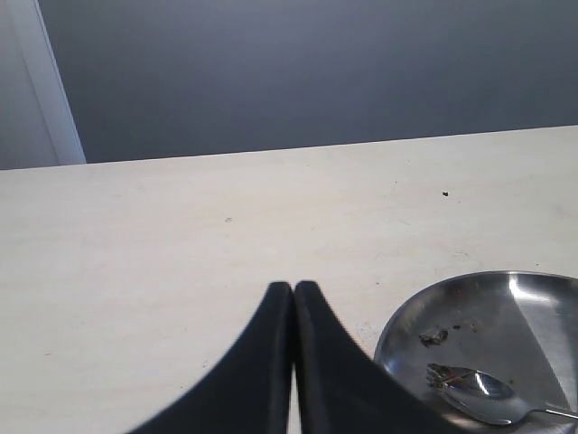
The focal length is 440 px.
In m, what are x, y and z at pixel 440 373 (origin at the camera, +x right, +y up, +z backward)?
(0.109, -0.126, -0.320)

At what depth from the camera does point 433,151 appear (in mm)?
682

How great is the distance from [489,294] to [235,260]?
240 millimetres

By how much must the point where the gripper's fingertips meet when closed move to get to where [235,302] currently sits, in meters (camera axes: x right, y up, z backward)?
(-0.049, -0.064, -0.287)

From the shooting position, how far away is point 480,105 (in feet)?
3.260

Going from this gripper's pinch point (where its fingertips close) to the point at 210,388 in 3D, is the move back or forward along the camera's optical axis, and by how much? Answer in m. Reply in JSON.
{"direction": "back", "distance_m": 0.050}

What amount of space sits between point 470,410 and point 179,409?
0.291 meters

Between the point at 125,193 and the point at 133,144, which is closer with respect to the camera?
the point at 125,193

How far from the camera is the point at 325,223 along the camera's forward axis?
515mm

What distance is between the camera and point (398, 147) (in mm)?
696

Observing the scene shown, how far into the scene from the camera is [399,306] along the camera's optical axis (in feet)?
1.287

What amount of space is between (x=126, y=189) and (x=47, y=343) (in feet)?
0.885

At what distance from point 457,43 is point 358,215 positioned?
22.89 inches

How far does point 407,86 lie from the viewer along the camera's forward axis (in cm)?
95.9

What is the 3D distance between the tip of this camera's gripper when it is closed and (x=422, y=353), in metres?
0.251

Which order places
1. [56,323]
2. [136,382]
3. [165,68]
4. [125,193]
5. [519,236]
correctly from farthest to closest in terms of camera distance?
[165,68]
[125,193]
[519,236]
[56,323]
[136,382]

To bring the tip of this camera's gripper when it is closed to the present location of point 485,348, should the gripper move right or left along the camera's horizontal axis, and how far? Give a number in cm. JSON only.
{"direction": "right", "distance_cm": 14.8}

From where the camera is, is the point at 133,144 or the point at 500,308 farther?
the point at 133,144

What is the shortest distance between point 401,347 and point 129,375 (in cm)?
20.7

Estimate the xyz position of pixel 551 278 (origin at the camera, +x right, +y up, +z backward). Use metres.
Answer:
(0.219, -0.067, -0.374)

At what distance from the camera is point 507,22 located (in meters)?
0.905

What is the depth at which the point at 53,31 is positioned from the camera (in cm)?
83.9

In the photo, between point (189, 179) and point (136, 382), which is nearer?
point (136, 382)

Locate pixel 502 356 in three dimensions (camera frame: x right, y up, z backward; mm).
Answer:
(160, -118, -334)

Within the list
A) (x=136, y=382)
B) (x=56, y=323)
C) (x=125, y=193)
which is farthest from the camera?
(x=125, y=193)

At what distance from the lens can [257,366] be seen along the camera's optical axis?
0.077 m

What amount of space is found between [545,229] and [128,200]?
49.8 cm
